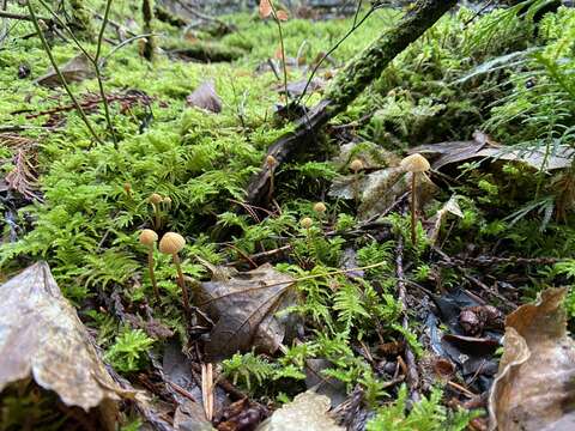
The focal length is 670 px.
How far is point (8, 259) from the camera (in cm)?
27.9
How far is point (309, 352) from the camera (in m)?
0.252
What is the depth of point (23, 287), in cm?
22.7
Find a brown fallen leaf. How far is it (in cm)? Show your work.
Position in the image: (246, 311)
Opposite edges: (207, 354), (279, 272)
Apparent size = √((279 - 207)² + (354 - 272)²) = 109 px
Physical size ≈ 4.3 cm
Depth = focal length × physical size / apparent size = 670 × 4.3 / 109 = 26.4 cm
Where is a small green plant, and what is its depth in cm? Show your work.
Position in the image: (128, 350)
Opposite edges: (114, 368), (144, 333)
Apparent size = √((144 - 114)² + (368 - 333)²) = 46 px
Physical size ≈ 1.7 cm
Depth = focal length × physical size / apparent size = 670 × 1.7 / 46 = 24.8 cm
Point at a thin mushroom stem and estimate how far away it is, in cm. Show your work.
Position in the image: (413, 208)
Opposite edges: (413, 172), (413, 246)
Apparent size = 246 - 172 = 74 px
Physical size ≈ 3.3 cm
Depth = focal length × physical size / apparent size = 670 × 3.3 / 74 = 29.9 cm
